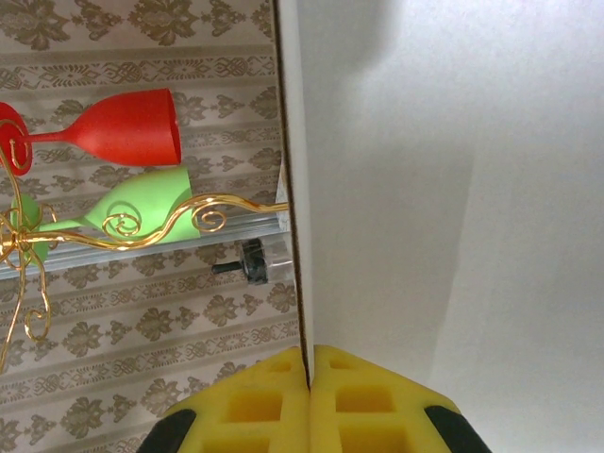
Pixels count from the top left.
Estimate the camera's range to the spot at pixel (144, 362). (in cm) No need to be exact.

Along the camera's viewing axis, the spot at pixel (144, 362) is 72cm out.

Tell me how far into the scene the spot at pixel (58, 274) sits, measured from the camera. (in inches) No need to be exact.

In camera coordinates, the spot at pixel (58, 274) has a depth of 30in.

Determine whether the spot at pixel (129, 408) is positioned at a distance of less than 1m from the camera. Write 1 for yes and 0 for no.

1

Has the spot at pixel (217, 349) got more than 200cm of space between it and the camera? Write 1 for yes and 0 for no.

0

